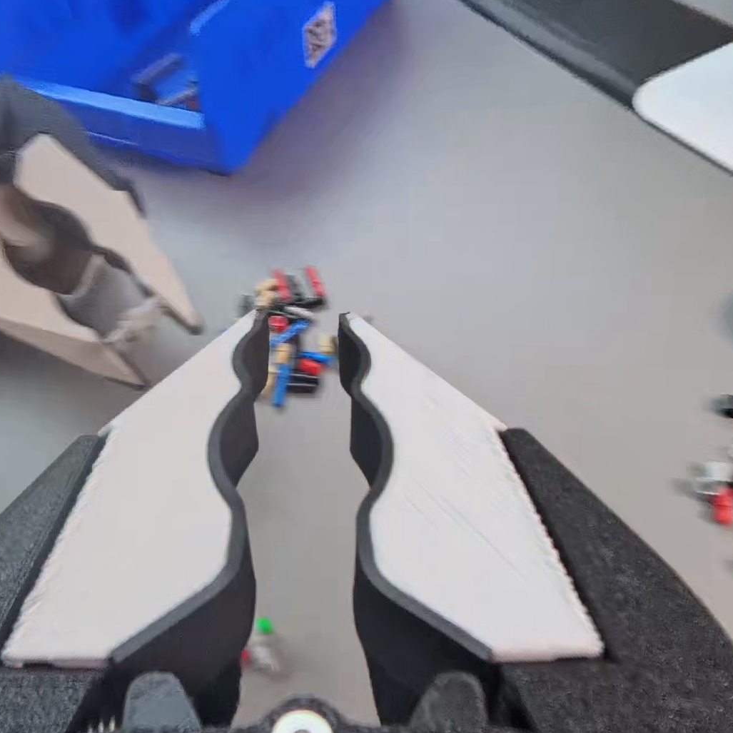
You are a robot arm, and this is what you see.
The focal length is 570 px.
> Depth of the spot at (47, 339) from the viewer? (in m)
Measured from the camera, the spot at (47, 339) is 0.209 metres away.
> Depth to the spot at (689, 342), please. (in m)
The distance from the camera to the spot at (689, 342) comes out to 0.290 metres.
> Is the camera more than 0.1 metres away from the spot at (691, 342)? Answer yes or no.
Yes
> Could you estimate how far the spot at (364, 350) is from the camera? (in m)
In this image, the depth of the spot at (364, 350) is roughly 0.119 metres.
